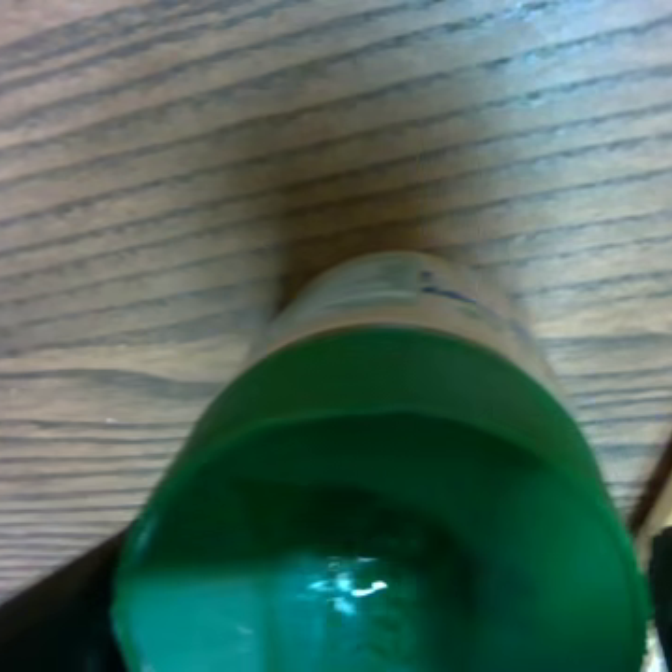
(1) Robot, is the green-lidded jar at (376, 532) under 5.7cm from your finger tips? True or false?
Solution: true
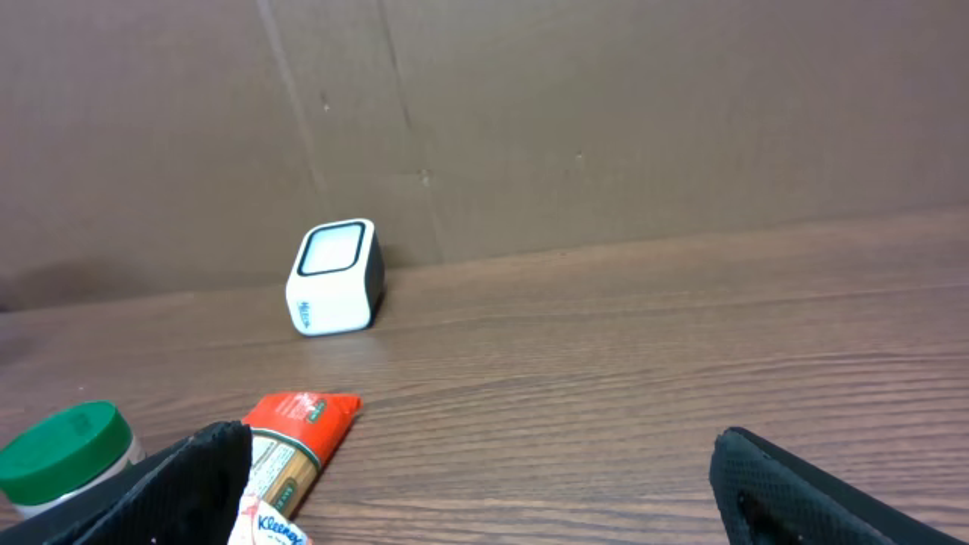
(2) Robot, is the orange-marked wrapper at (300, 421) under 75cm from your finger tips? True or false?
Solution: true
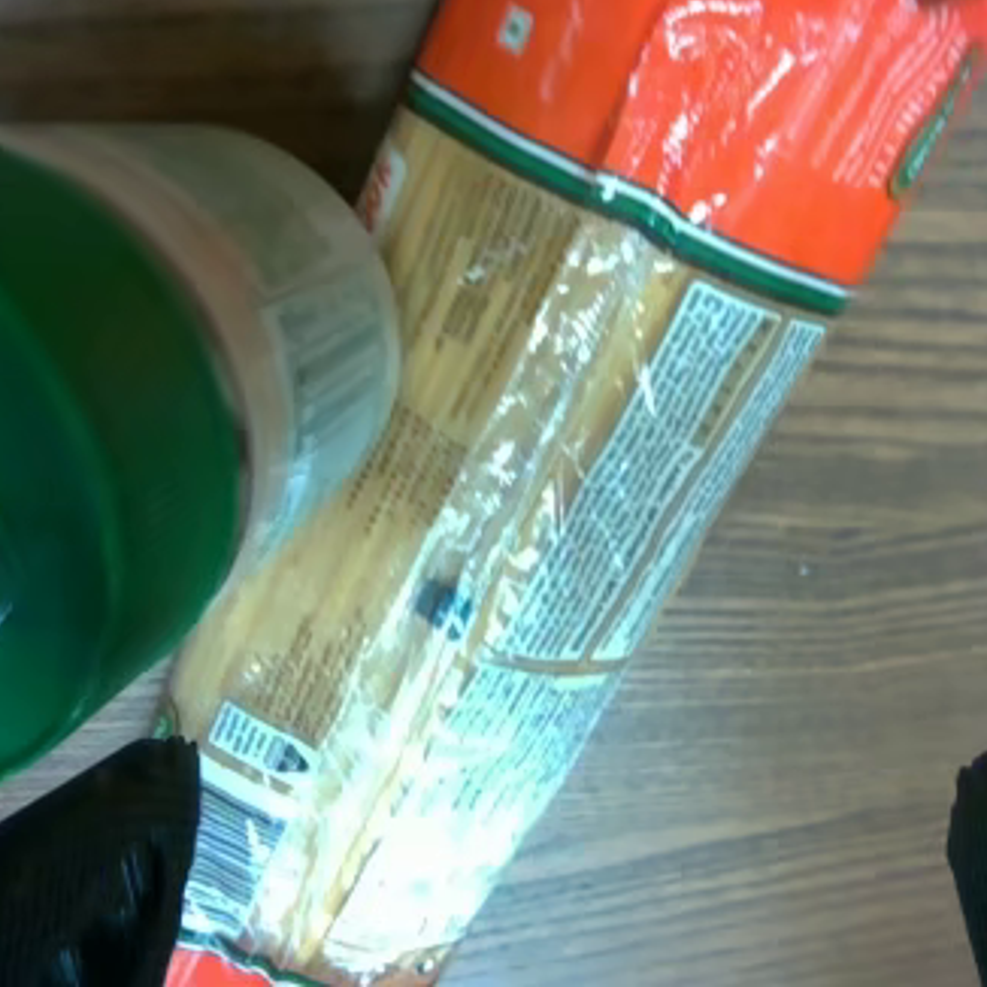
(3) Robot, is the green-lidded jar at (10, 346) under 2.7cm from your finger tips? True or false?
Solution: false
